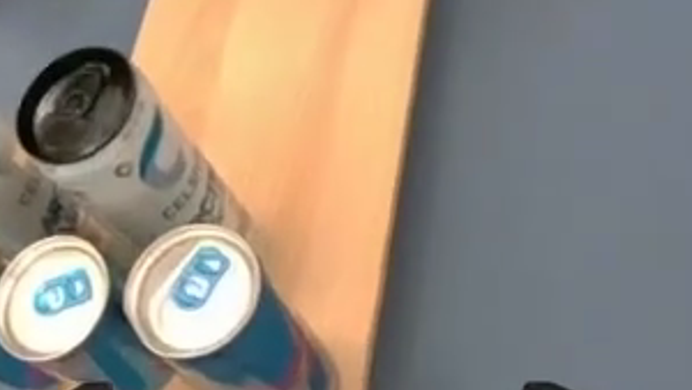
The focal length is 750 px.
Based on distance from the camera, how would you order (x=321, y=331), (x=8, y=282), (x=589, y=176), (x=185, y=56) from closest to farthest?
(x=8, y=282), (x=321, y=331), (x=589, y=176), (x=185, y=56)

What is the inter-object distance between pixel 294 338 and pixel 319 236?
0.381 ft

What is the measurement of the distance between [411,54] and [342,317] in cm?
15.9

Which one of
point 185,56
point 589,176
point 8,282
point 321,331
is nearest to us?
point 8,282

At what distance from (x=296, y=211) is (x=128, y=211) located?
0.129 meters

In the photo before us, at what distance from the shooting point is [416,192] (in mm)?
451

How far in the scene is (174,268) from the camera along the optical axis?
0.261m

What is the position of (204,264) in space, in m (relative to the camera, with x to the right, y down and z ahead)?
(-0.050, 0.024, 0.259)

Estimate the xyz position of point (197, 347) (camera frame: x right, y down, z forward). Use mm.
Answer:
(-50, 51, 245)

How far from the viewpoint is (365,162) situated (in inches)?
16.24

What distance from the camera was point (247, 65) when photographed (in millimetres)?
468

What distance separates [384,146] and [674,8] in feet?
0.641

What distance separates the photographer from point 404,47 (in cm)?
44.5

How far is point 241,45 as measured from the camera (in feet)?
1.563

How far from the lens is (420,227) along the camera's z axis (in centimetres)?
43.9

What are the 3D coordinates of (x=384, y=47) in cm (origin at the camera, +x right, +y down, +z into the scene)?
(2.0, -8.4, 44.9)

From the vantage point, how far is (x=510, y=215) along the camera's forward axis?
1.416ft

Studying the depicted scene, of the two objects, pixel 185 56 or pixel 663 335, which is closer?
pixel 663 335

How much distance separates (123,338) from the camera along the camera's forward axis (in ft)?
0.889

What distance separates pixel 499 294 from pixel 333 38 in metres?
0.179

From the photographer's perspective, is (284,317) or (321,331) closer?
(284,317)

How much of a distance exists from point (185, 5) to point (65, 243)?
27.0 cm

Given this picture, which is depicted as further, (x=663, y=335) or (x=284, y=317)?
(x=663, y=335)
